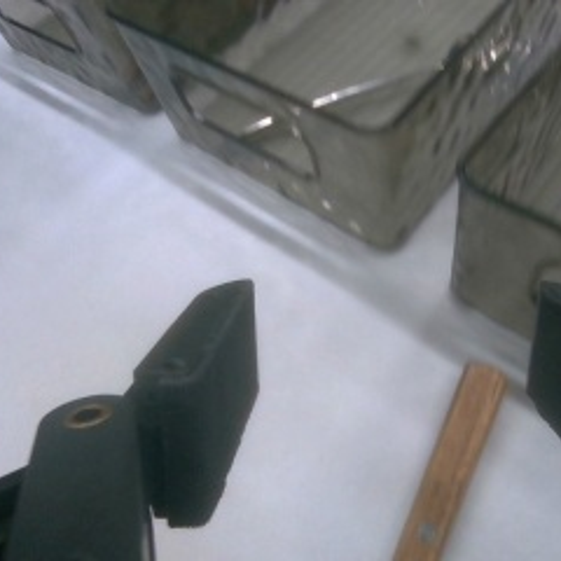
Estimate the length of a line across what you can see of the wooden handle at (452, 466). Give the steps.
Real size ≈ 1.5 cm
Edges: (431, 458), (472, 474)
Size in the image = √((472 - 431)² + (474 - 458)²) = 44 px
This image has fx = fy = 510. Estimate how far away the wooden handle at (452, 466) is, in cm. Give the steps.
Distance from the camera = focal length · real size / size in the image = 510 · 1.5 / 44 = 17.4 cm
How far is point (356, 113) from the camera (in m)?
0.277
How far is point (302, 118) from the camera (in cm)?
18.2
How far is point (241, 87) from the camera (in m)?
0.193
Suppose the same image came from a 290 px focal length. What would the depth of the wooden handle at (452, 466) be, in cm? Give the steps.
Distance from the camera = focal length · real size / size in the image = 290 · 1.5 / 44 = 9.9 cm
